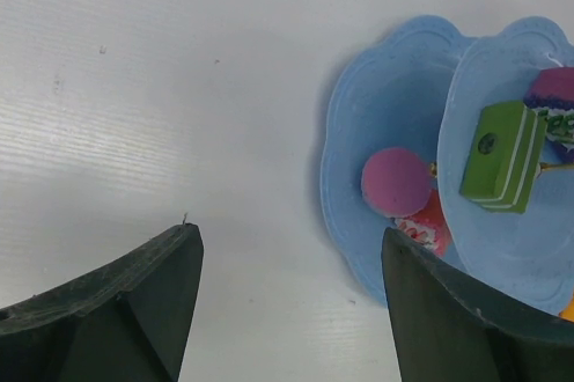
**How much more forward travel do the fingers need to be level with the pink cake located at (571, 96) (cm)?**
About 15.4 centimeters.

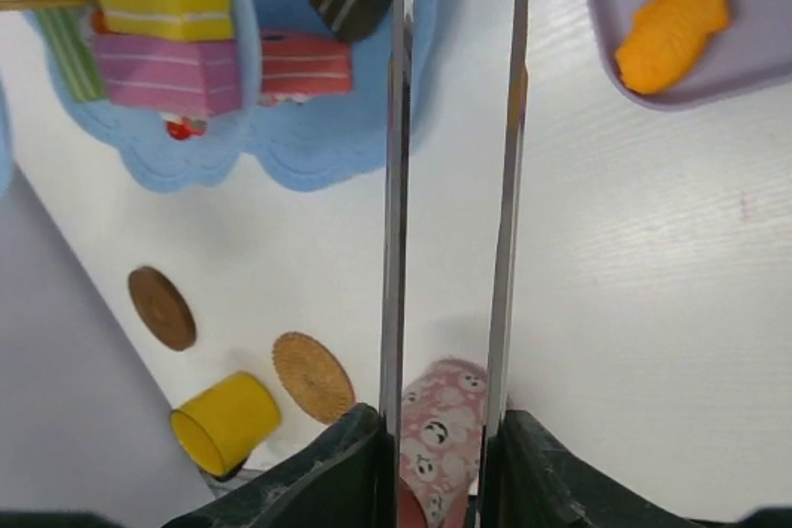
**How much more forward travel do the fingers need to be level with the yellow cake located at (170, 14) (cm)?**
About 19.0 centimeters.

